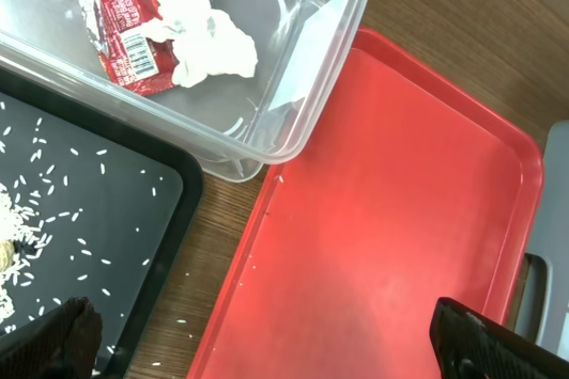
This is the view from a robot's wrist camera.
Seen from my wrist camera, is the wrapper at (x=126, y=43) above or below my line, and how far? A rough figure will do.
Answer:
up by 6 cm
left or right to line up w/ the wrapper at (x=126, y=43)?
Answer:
left
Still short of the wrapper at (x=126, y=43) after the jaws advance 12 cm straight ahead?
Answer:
yes
